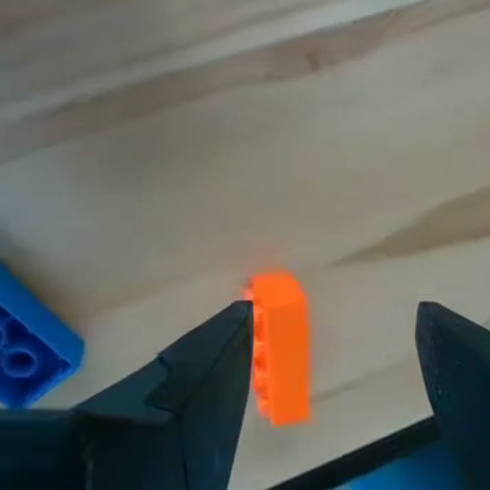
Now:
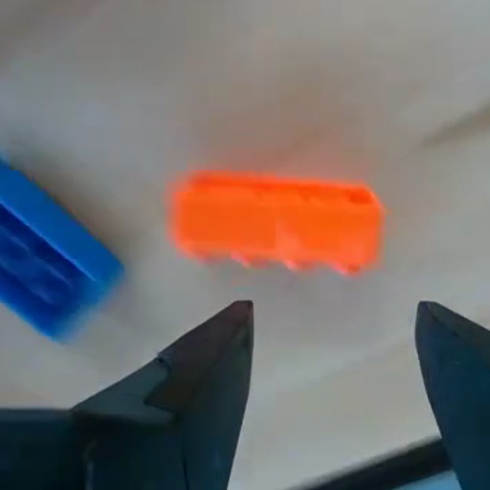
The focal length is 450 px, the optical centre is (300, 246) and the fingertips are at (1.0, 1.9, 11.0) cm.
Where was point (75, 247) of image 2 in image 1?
[42, 325]
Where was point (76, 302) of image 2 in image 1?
[42, 378]
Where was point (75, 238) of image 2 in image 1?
[46, 321]
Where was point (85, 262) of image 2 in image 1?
[50, 339]
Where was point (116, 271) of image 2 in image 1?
[78, 348]
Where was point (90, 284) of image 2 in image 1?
[56, 360]
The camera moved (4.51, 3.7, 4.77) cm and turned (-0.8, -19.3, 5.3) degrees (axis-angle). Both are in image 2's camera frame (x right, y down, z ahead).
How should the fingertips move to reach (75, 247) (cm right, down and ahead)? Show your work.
Same point in image 1: (42, 325)
Lens distortion: small
Corrected for the turn = (42, 325) rotated by (0.8, 19.3, -5.3) degrees = (223, 324)
Disparity in x = 223 - 75 = 148 px
Pixels from centre = 223 - 300 = -77 px
Depth = (focal length · move right - pixels from centre · move ahead) / disparity = (450 · 4.51 - (-77) · 4.77) / 148 = (2029.5 - (-367.29)) / 148 = 2396.79 / 148 = 16.2 cm
Right of the camera = (x - centre x) · depth / focal length = (75 - 300) · 16.2 / 450 = -8.1 cm
Down from the camera = (y - centre y) · depth / focal length = (247 - 246) · 16.2 / 450 = 0.0 cm
From the fingertips = (right, down, depth) - fingertips = (-8.1, 0.0, 16.2) - (1.0, 1.9, 11.0) = (-9.1, -1.9, 5.2) cm
Between the fingers? no
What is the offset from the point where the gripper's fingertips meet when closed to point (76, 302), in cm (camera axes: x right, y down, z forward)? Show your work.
Same point in image 1: (42, 378)
Lens distortion: small
Corrected for the turn = (42, 378) rotated by (0.8, 19.3, -5.3) degrees = (228, 371)
Disparity in x = 228 - 76 = 152 px
Pixels from centre = 228 - 300 = -72 px
Depth = (focal length · move right - pixels from centre · move ahead) / disparity = (450 · 4.51 - (-72) · 4.77) / 152 = (2029.5 - (-343.44)) / 152 = 2372.94 / 152 = 15.6 cm
Right of the camera = (x - centre x) · depth / focal length = (76 - 300) · 15.6 / 450 = -7.8 cm
Down from the camera = (y - centre y) · depth / focal length = (302 - 246) · 15.6 / 450 = 1.9 cm
From the fingertips = (right, down, depth) - fingertips = (-7.8, 1.9, 15.6) - (1.0, 1.9, 11.0) = (-8.8, 0.0, 4.6) cm
Between the fingers? no
